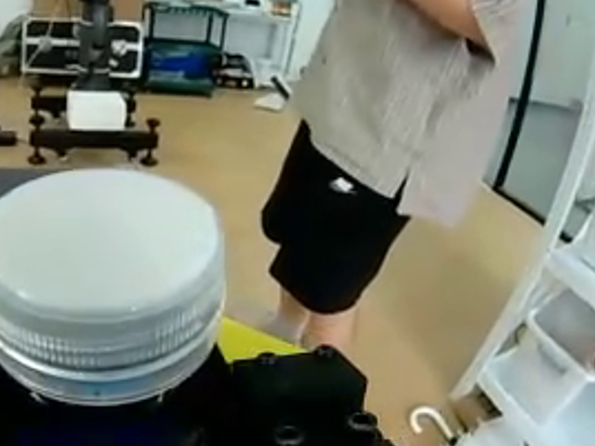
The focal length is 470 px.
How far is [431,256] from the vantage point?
7.423 feet

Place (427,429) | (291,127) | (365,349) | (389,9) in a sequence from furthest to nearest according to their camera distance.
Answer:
1. (291,127)
2. (365,349)
3. (427,429)
4. (389,9)

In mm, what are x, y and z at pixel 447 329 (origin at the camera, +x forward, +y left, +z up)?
(1770, -615, -422)

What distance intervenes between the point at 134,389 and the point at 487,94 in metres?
0.690

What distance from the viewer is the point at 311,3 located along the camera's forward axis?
471.7cm

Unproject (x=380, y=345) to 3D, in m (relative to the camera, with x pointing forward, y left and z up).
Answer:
(1.620, -0.315, -0.427)

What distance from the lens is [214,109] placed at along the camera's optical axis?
3597mm

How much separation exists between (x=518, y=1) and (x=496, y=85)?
0.481 ft

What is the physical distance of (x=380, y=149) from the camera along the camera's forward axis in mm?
684

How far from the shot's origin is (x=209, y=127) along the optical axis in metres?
3.219

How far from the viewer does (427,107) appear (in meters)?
0.645

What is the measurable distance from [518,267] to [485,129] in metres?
1.938

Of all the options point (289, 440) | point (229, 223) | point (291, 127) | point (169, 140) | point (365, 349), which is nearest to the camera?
point (289, 440)

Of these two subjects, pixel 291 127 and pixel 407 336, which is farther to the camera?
pixel 291 127

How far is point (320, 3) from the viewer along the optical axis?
4.754 m

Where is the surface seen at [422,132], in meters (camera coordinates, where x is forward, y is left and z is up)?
(0.659, -0.187, 0.121)

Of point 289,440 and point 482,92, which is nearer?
point 289,440

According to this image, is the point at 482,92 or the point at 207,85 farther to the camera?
the point at 207,85

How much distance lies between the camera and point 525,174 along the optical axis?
3242 mm

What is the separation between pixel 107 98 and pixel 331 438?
2.436m

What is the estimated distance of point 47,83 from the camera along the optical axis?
2993 mm

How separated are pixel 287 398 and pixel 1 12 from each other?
14.118ft

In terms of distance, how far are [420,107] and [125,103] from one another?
204.4cm
